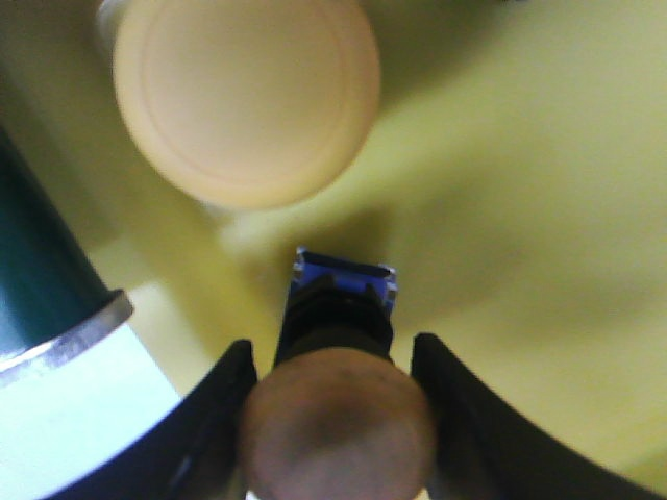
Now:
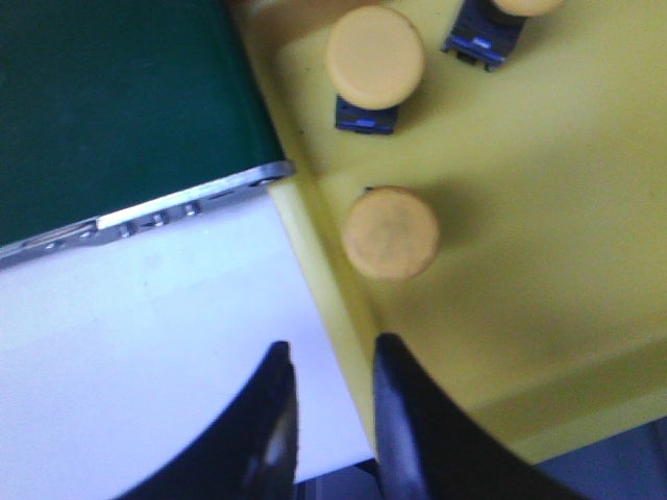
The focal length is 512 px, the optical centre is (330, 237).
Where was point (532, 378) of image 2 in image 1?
hidden
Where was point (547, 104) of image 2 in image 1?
[609, 48]
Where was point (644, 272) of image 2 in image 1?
out of view
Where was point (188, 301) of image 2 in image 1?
[51, 437]
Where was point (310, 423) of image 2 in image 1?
out of view
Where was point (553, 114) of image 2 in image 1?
[620, 64]
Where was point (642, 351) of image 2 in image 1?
out of view
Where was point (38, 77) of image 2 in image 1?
out of view
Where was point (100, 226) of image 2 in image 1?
out of view
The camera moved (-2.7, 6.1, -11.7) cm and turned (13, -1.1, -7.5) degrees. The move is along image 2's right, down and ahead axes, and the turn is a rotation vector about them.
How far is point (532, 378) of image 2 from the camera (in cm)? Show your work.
In image 1: hidden, so can't triangulate
Estimated depth ~ 27.6 cm
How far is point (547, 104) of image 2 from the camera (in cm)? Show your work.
In image 1: (609, 48)
Lens distortion: small
With the camera's turn undone = (609, 48) rotated by (-13, 1.1, 7.5) degrees = (622, 207)
Shift in y = 207 - 104 = 103 px
Pixels from centre = 207 - 237 = -30 px
Depth = (focal length * move down - pixels from centre * move ahead) / shift = (512 * 6.1 - (-30) * (-11.7)) / 103 = (3123.2 - 351) / 103 = 2772.2 / 103 = 26.9 cm
